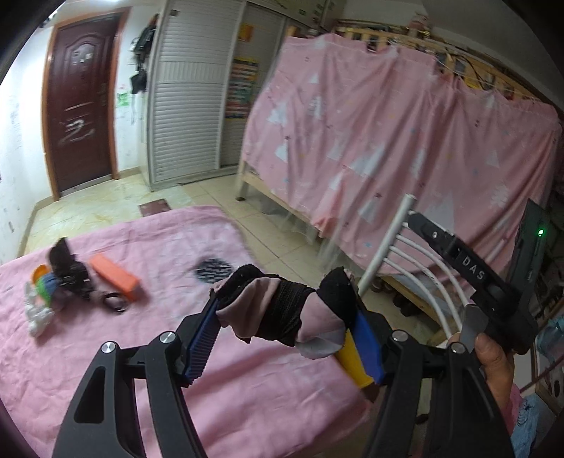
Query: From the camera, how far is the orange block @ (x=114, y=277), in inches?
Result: 7.9
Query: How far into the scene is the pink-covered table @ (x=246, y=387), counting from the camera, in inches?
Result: 6.7
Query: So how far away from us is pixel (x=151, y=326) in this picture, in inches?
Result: 7.7
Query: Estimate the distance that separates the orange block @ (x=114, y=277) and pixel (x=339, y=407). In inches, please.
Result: 11.5
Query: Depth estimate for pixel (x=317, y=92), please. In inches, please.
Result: 45.2
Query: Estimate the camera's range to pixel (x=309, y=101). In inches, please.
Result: 47.0
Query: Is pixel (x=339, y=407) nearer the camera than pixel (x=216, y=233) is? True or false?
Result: True
